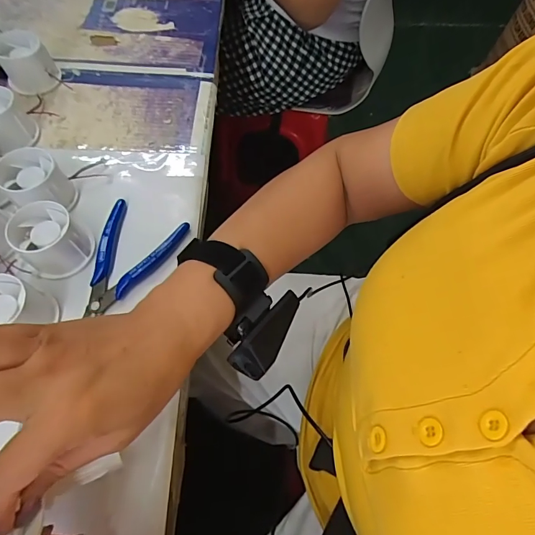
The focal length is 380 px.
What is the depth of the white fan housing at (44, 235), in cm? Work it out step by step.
Edges: (17, 209), (79, 272)
True size ≈ 7.8 cm
Size in the image = √((79 − 17)² + (272 − 209)²) = 88 px
Distance from the camera = focal length × true size ÷ size in the image = 380 × 7.8 ÷ 88 = 33.7 cm
